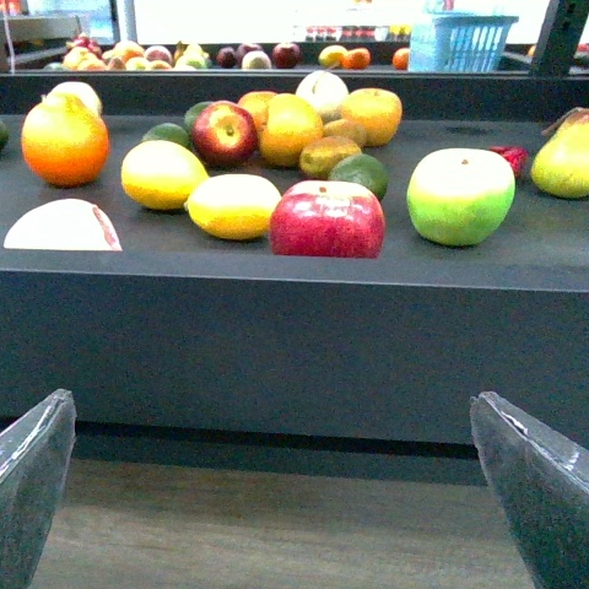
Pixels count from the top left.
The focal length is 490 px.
Find the true width of the green apple at (459, 194). Give it in mm. A rough figure will do.
~81 millimetres
The red apple at (328, 220) and the green apple at (459, 194): which is further from the camera?
the green apple
How far back from the lens is the pear at (573, 157)? Give it in mm. A rough figure will do.
~483 millimetres
